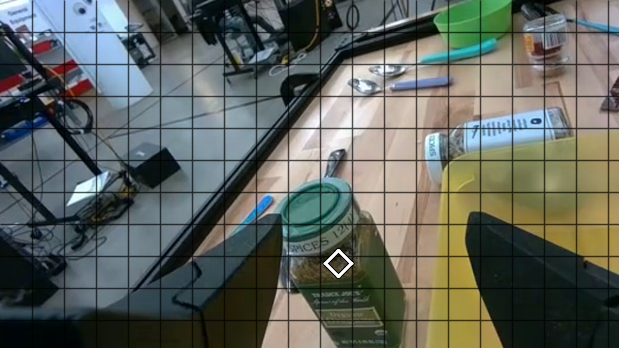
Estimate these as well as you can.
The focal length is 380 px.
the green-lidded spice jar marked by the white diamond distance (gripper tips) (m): 0.091
